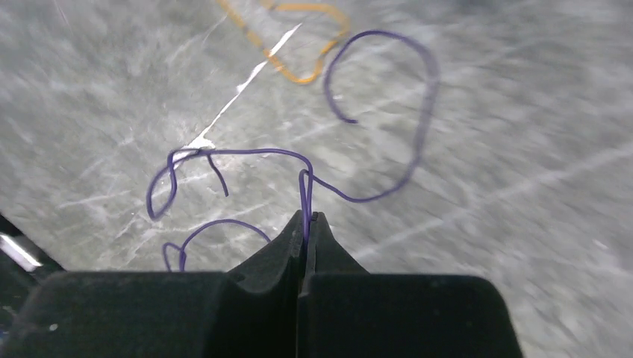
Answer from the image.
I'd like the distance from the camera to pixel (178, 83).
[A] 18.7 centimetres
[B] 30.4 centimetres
[A] 18.7 centimetres
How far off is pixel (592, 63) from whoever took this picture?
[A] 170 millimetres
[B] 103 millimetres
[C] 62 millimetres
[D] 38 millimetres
[A] 170 millimetres
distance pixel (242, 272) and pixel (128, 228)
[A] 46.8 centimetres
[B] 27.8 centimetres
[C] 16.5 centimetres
[C] 16.5 centimetres
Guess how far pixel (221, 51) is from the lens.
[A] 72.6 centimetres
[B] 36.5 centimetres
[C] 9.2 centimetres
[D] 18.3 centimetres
[D] 18.3 centimetres
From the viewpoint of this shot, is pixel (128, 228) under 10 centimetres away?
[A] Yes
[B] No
[B] No
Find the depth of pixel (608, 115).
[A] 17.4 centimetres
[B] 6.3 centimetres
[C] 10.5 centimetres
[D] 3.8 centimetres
[A] 17.4 centimetres
